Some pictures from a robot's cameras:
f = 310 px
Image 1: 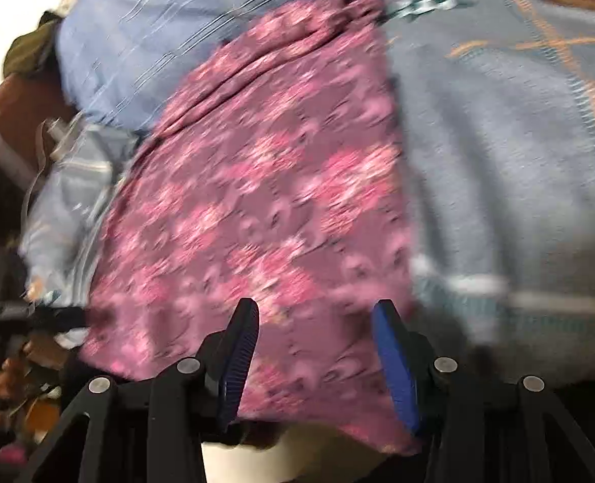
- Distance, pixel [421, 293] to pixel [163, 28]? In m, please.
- 0.631 m.
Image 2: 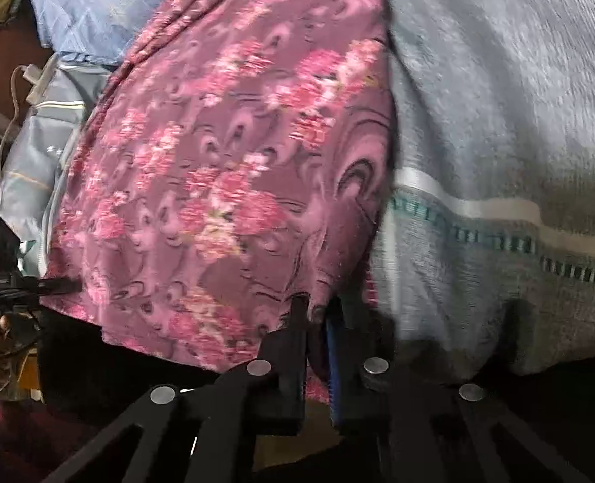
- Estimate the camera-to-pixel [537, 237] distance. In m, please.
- 0.067 m.
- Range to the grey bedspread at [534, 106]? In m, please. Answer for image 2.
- 0.071 m.
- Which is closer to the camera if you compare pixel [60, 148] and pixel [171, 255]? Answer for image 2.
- Pixel [171, 255].
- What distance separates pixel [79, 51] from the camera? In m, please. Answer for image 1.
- 0.539 m.
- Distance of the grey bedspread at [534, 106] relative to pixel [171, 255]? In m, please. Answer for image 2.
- 0.178 m.
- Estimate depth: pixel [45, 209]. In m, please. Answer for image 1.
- 0.568 m.
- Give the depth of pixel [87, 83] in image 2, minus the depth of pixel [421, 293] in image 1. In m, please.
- 0.393 m.
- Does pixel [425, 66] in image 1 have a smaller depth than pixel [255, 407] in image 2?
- No.
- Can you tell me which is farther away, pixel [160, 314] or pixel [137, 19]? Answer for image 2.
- Pixel [137, 19].
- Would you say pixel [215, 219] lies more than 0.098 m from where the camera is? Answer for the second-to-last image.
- Yes.
